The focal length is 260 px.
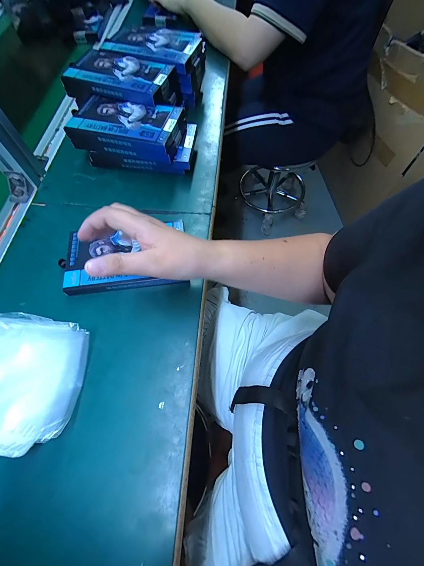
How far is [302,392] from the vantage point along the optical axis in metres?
0.21

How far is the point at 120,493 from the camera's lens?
0.842 ft

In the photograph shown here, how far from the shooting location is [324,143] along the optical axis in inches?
34.59

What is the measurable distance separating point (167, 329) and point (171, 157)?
0.27 metres

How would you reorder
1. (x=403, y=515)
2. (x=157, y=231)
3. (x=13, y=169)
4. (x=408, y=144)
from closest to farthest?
(x=403, y=515), (x=157, y=231), (x=13, y=169), (x=408, y=144)

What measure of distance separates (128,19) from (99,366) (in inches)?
40.90

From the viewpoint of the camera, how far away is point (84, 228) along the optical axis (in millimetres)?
263

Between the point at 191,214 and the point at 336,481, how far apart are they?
0.36 m

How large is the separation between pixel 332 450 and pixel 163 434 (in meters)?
0.18

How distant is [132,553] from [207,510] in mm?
237

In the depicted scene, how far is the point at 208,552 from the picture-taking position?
0.38 meters

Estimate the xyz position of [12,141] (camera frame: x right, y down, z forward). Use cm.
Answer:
(-29.5, -20.8, 37.6)

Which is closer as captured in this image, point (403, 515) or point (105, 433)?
point (403, 515)

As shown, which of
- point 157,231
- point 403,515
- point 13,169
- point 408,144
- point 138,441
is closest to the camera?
point 403,515

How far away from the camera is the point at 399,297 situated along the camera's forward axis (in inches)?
6.39

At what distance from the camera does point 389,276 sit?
0.17m

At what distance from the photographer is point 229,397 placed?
437 mm

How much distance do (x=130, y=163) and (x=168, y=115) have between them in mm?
97

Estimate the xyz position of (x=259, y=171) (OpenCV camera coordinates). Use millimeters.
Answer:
(243, -568, 1304)

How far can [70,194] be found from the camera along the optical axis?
0.42m

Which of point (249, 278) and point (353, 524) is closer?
point (353, 524)

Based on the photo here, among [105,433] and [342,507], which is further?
[105,433]

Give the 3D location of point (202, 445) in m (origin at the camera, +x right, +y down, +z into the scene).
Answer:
(-0.029, 0.482, 0.759)
